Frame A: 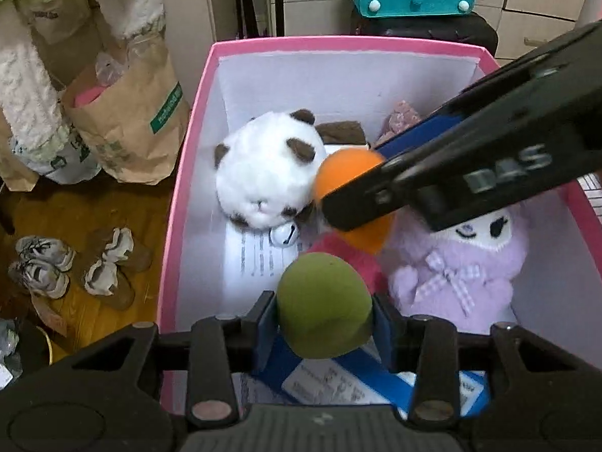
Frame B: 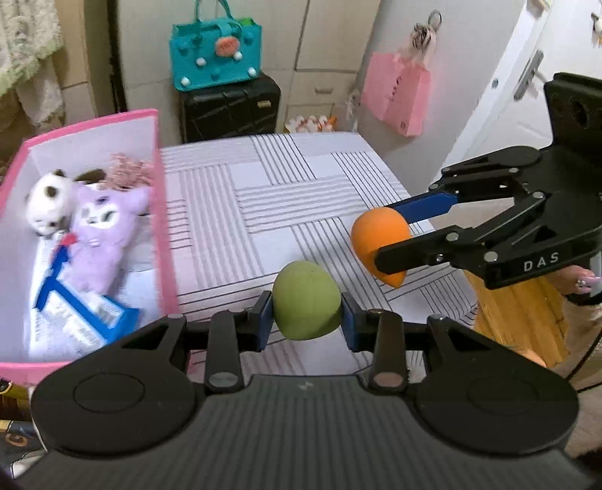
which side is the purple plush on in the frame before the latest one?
right
